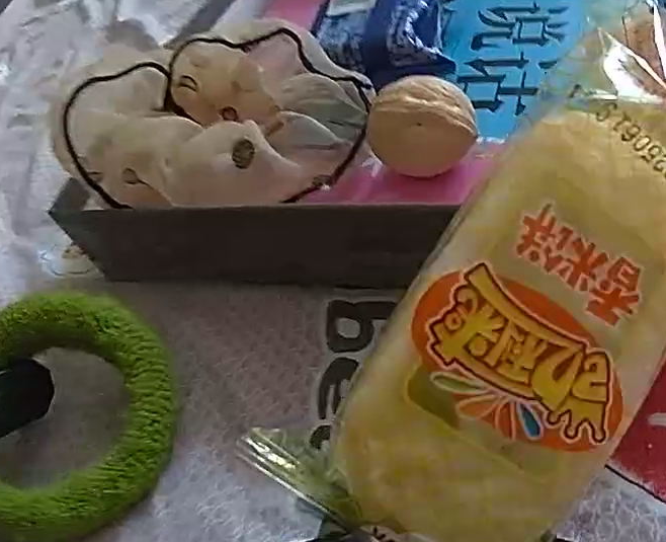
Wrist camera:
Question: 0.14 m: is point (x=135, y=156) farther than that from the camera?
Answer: yes

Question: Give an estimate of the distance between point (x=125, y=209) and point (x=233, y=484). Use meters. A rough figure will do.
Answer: approx. 0.10 m

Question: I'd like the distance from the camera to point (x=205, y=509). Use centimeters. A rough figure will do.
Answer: approx. 15 cm

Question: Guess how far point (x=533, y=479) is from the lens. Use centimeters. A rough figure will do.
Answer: approx. 8 cm

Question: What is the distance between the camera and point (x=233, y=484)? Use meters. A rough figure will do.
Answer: approx. 0.16 m

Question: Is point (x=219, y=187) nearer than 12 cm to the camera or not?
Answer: no

